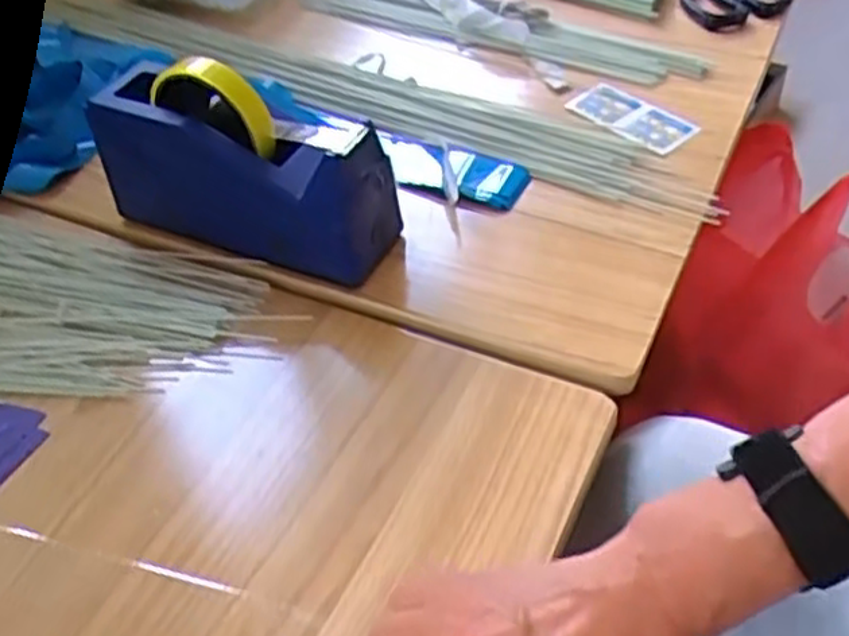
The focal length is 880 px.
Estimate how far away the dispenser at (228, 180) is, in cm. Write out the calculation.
Edges: (88, 125), (401, 217)
True size ≈ 21.8 cm
Size in pixels = √((401 - 88)² + (217 - 125)²) = 326 px
Depth = focal length · true size / size in pixels = 880 · 21.8 / 326 = 58.8 cm
